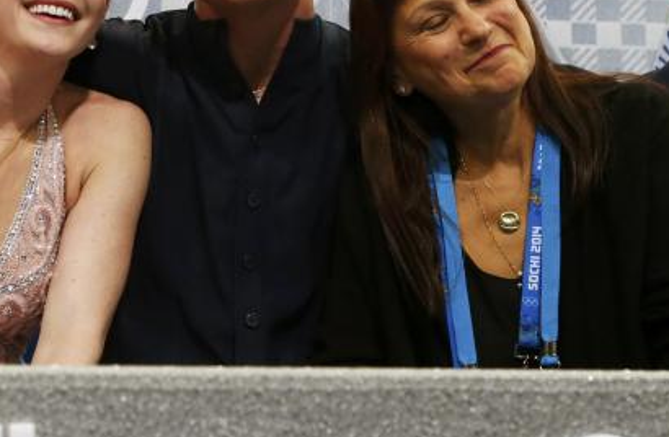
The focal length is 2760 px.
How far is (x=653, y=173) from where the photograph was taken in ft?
14.4

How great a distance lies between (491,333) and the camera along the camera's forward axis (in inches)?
165

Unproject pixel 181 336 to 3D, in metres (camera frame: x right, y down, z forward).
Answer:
(-0.25, 0.19, 4.50)

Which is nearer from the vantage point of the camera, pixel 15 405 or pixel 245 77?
pixel 15 405

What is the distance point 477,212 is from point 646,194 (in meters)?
0.27

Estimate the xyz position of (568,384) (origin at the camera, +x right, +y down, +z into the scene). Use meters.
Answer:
(0.18, 0.13, 2.17)

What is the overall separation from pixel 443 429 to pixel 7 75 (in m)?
2.41

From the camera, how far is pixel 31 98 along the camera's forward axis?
4.46 metres

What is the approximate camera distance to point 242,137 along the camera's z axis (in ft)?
15.3

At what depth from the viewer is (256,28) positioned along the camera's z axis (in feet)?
15.6

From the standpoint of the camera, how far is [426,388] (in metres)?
2.13

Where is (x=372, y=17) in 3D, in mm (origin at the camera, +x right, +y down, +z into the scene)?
(63, -331, 4544)

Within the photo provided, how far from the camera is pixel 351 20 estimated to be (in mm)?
4644

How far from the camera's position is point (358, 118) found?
15.0 feet

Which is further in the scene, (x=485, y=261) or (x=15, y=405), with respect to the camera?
(x=485, y=261)

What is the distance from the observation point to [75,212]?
4324mm

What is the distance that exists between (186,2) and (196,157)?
1.48 m

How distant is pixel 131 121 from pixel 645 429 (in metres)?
2.48

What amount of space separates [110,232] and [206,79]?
0.59 m

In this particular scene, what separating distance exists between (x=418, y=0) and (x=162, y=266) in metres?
0.61

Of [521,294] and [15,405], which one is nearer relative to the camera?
[15,405]
